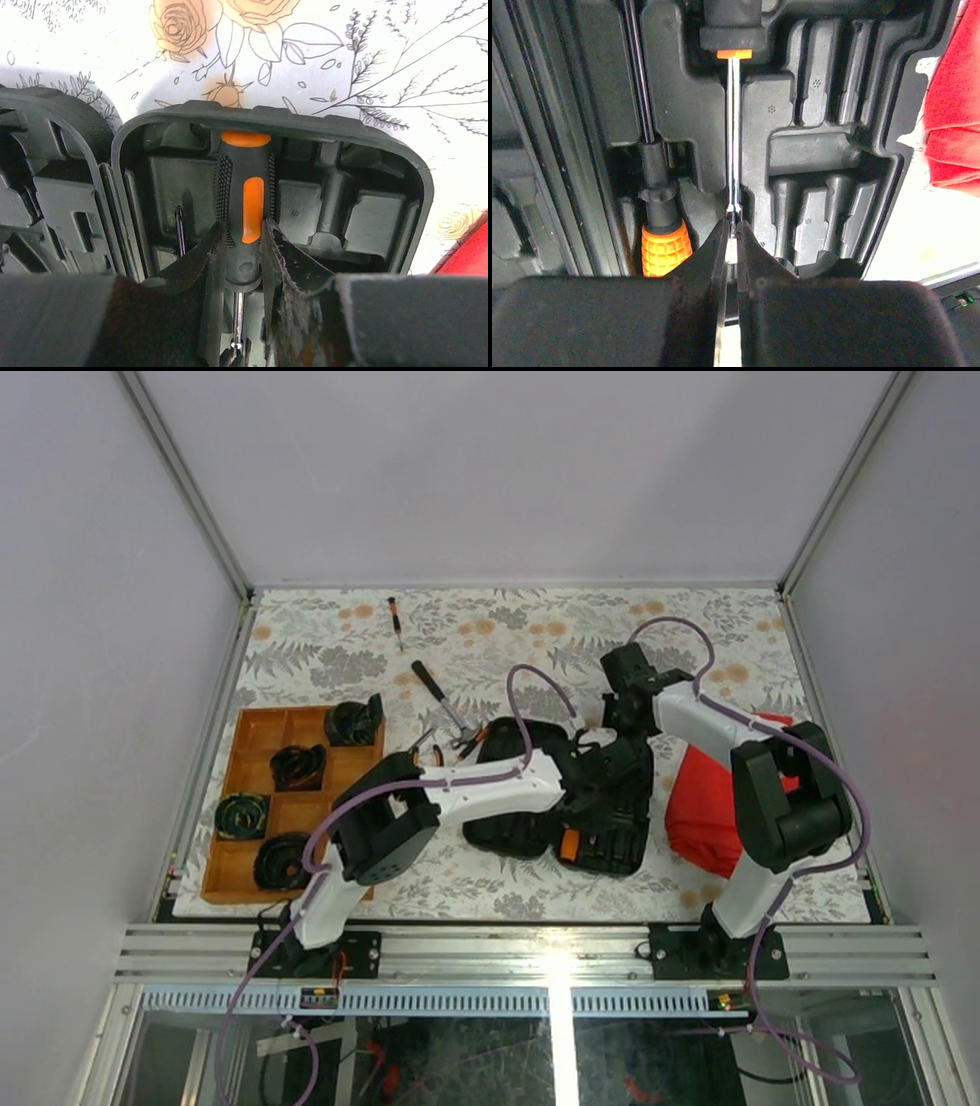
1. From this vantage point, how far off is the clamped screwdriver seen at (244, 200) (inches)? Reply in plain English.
Judging by eye, the clamped screwdriver seen at (244, 200) is 5.4 in from the camera.
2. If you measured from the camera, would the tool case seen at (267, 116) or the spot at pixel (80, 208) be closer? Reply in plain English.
Checking the tool case seen at (267, 116) against the spot at pixel (80, 208), the one with less depth is the tool case seen at (267, 116).
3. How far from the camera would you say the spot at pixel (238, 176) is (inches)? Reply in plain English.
The camera sees the spot at pixel (238, 176) at a depth of 5.3 in.
